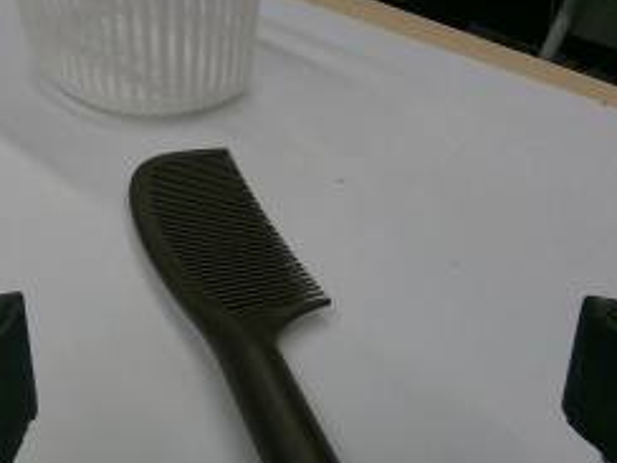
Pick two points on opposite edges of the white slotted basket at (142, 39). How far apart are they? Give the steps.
True size ≈ 10.8 cm
Edges: (31, 45), (251, 45)
Size in pixels = 251 - 31 = 220 px
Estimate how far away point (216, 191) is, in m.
0.227
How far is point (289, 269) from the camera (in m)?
0.199
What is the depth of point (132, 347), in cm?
17.8
